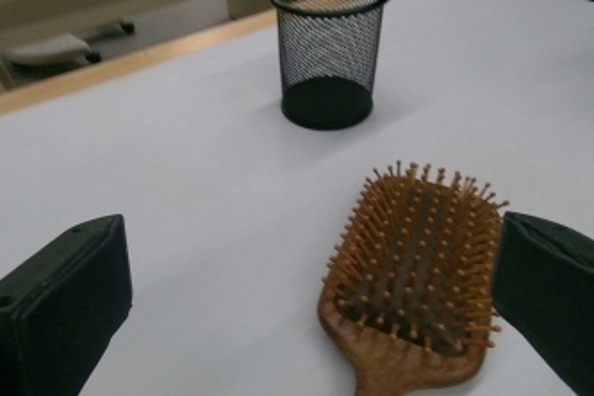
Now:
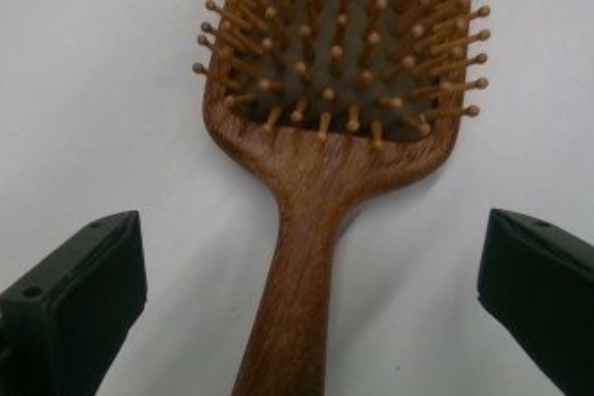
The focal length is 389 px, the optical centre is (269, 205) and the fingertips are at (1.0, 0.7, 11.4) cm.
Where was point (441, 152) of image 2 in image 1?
[472, 369]
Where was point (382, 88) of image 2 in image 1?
[433, 317]
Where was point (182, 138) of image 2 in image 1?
[296, 319]
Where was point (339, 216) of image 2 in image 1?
[398, 395]
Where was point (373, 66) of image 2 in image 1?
[429, 303]
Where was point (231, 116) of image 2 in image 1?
[335, 312]
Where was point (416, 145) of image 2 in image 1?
[454, 360]
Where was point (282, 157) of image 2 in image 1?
[364, 345]
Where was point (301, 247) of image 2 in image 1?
out of view
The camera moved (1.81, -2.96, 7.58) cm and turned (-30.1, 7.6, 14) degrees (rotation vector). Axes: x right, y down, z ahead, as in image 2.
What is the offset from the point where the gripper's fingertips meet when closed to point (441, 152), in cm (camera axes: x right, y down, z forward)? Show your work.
Same point in image 1: (472, 369)
Lens distortion: small, but the point shifts too little to triangulate reliably
Estimated depth ≈ 12.1 cm
Right of the camera = (x - centre x) × depth / focal length = (441 - 269) × 12.1 / 389 = 5.4 cm
Down from the camera = (y - centre y) × depth / focal length = (152 - 205) × 12.1 / 389 = -1.6 cm
From the fingertips = (right, down, depth) - fingertips = (5.4, -1.6, 12.1) - (1.0, 0.7, 11.4) = (4.4, -2.3, 0.7) cm
Between the fingers? no
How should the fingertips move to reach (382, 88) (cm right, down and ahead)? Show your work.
Same point in image 1: (433, 317)
Lens distortion: small, but the point shifts too little to triangulate reliably
Estimated depth ≈ 11.3 cm
Right of the camera = (x - centre x) × depth / focal length = (382 - 269) × 11.3 / 389 = 3.3 cm
Down from the camera = (y - centre y) × depth / focal length = (88 - 205) × 11.3 / 389 = -3.4 cm
From the fingertips = (right, down, depth) - fingertips = (3.3, -3.4, 11.3) - (1.0, 0.7, 11.4) = (2.3, -4.1, -0.1) cm
Between the fingers? no
